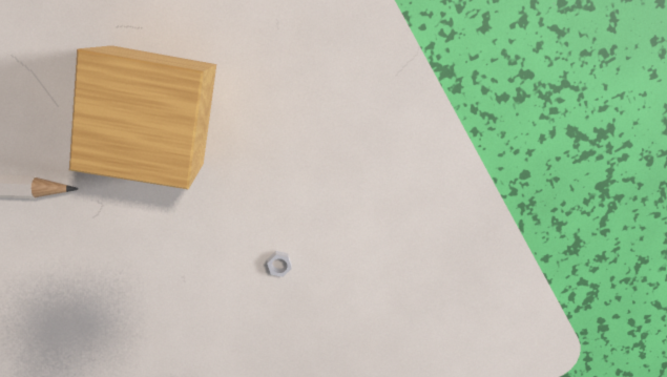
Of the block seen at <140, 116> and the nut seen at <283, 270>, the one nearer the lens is the block.
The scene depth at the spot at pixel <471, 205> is 25.6 centimetres.
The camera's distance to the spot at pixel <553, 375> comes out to 28.3 centimetres.
